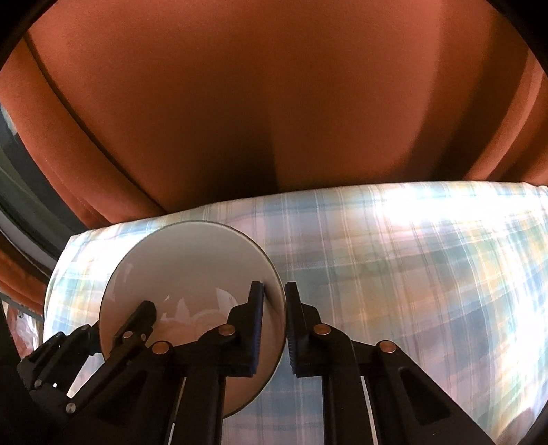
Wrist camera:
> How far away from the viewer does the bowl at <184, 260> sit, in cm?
13.8 cm.
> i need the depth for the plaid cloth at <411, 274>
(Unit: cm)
15.8 cm.
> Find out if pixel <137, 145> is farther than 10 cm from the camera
Yes.
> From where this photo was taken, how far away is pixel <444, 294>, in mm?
140 mm.
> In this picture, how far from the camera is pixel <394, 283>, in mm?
157 mm.
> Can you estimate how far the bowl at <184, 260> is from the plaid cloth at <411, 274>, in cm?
18.9 cm.
